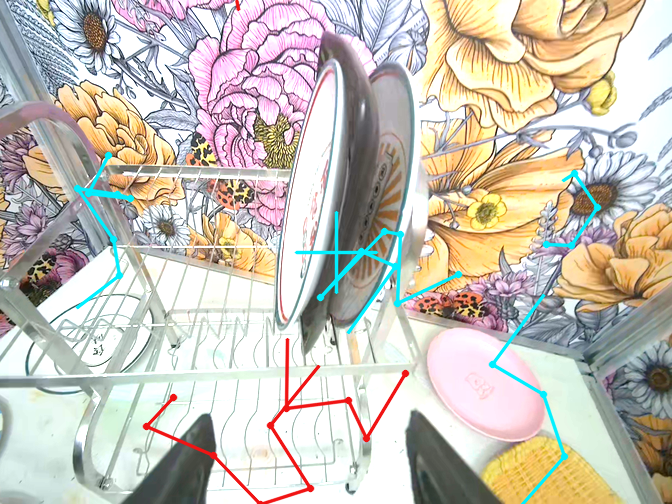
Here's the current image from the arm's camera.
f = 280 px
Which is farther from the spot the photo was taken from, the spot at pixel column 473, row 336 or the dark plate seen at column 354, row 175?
spot at pixel column 473, row 336
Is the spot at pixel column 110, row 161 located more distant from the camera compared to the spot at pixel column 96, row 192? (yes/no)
yes
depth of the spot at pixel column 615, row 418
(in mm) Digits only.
584
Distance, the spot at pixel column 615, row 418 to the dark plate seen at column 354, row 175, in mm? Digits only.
757
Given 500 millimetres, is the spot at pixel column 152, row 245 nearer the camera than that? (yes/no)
no
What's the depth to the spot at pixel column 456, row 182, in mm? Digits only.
496
